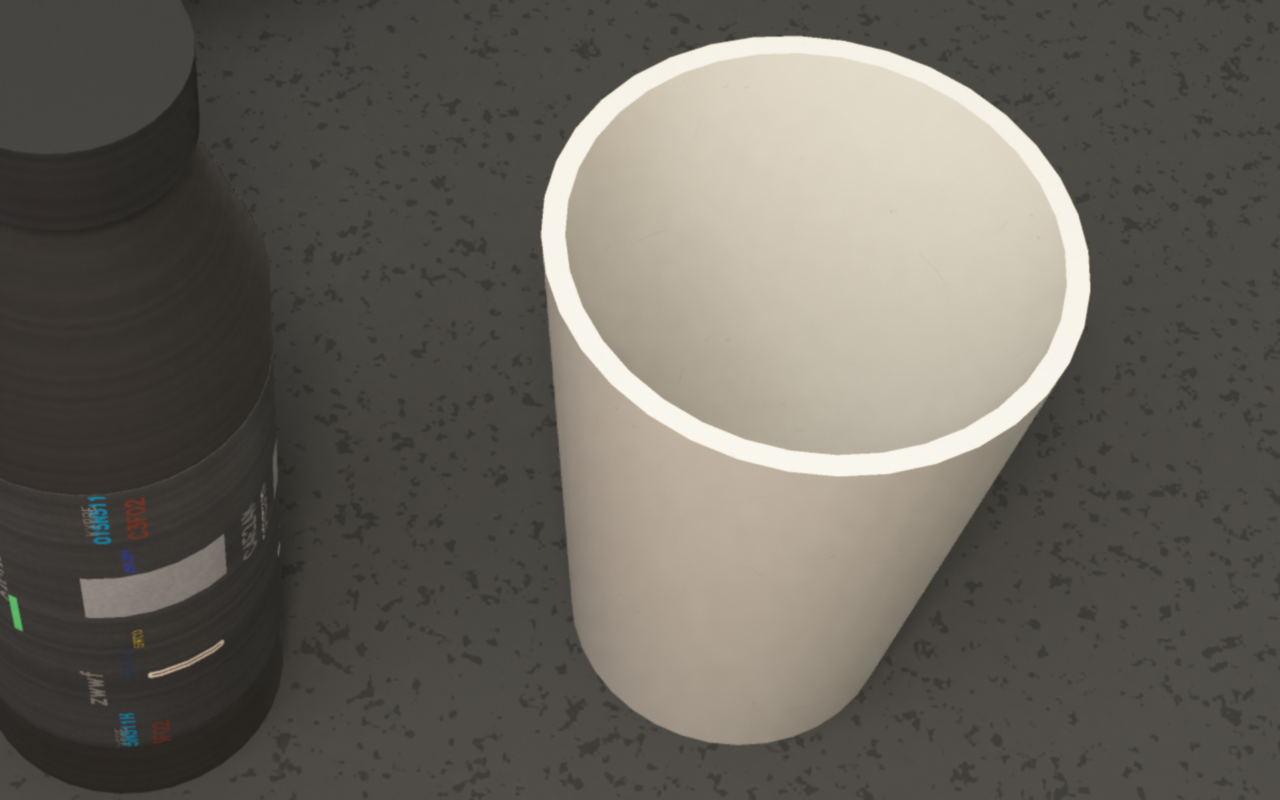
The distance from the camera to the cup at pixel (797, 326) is 39.6 cm.
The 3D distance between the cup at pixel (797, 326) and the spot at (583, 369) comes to 7.4 cm.
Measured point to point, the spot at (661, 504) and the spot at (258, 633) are 6.9 cm apart.
